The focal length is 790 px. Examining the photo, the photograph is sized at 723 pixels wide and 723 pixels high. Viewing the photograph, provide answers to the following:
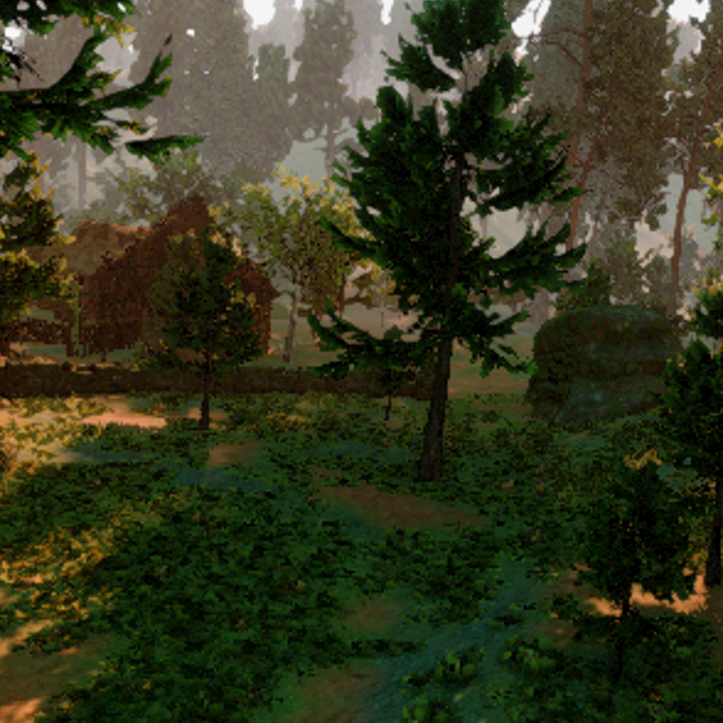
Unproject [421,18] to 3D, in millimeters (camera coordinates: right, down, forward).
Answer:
(1693, -9059, 20547)

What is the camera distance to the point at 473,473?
23824mm

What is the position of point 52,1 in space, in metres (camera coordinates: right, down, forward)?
(-4.92, -5.92, 13.74)

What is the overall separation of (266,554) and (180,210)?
2955cm

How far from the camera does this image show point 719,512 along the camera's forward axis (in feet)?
48.0

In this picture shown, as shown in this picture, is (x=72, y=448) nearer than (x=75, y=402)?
Yes

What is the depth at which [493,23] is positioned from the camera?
66.6 ft

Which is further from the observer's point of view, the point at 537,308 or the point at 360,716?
the point at 537,308

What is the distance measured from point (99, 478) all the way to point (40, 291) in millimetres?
6099

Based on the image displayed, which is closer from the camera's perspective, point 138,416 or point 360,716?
point 360,716

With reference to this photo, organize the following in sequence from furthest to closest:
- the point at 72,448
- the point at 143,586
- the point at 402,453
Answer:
the point at 402,453 → the point at 72,448 → the point at 143,586

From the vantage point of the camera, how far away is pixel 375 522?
66.7 feet

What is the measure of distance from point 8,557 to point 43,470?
163 inches

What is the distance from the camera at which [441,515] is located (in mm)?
20883

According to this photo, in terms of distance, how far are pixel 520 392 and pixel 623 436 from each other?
564 inches

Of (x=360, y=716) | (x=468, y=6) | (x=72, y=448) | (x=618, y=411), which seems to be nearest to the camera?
(x=360, y=716)

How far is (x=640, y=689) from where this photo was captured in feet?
37.6

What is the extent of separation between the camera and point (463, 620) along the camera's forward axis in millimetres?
15155

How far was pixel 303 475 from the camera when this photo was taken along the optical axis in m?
22.7

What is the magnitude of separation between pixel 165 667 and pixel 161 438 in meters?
11.2

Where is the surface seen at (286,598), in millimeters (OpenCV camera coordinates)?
(-1402, 4858, 16729)

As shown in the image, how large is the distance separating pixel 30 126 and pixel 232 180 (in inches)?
2502

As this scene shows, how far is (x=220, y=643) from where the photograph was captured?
15125 mm
